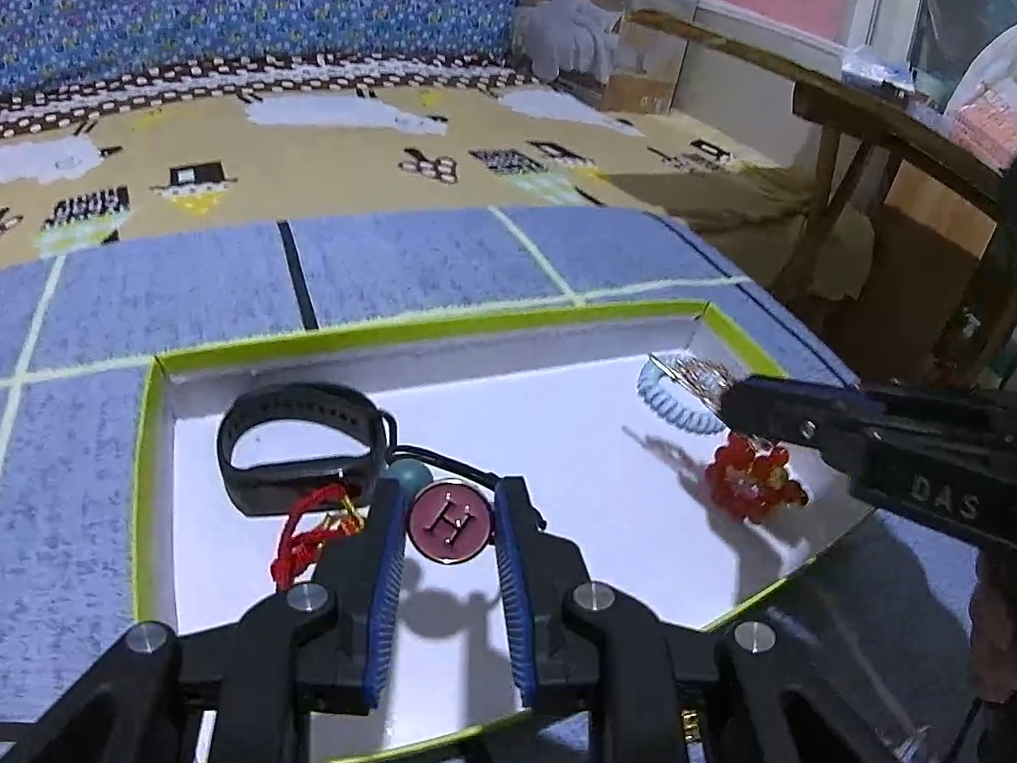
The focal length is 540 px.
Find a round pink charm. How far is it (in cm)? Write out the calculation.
Pixel: (452, 520)
Opposite edges: (450, 481), (450, 564)
Span in pixels = 564 - 481 = 83 px
Physical span ≈ 1.9 cm
Distance = focal length × physical span / span in pixels = 540 × 1.9 / 83 = 12.4 cm
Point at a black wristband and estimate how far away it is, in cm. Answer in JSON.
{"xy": [263, 489], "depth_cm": 16.9}
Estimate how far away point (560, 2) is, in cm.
112.6
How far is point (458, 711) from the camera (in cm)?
13.1
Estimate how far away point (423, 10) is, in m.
1.20
